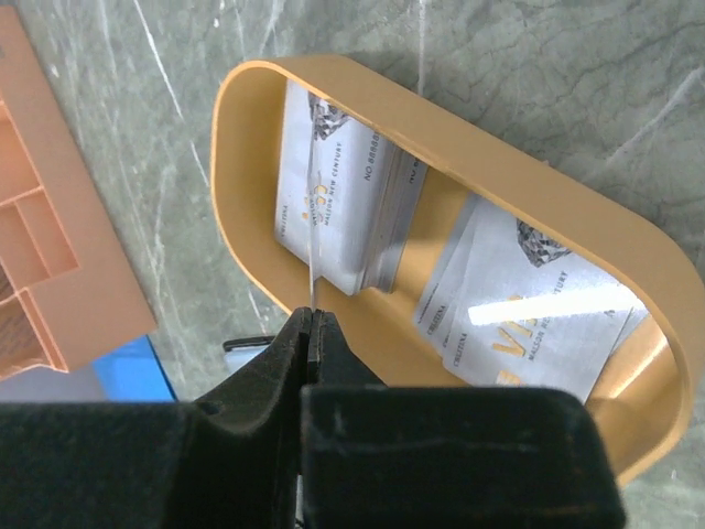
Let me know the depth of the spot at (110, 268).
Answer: 44.6cm
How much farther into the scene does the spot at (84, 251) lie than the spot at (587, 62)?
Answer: 29.4cm
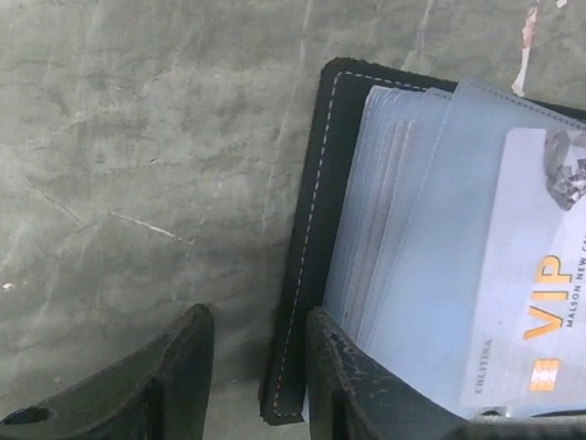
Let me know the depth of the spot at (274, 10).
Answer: 13.6cm
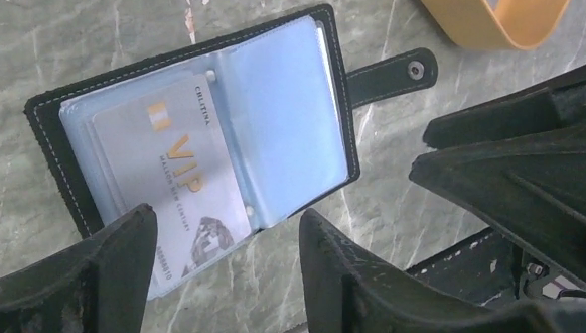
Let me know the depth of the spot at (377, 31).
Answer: 26.1cm
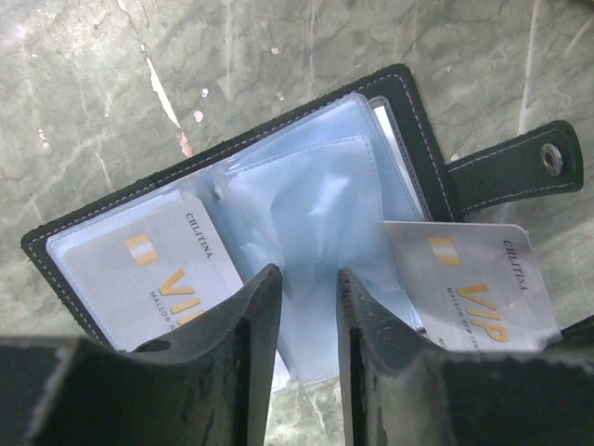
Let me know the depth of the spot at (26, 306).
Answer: 17.7cm
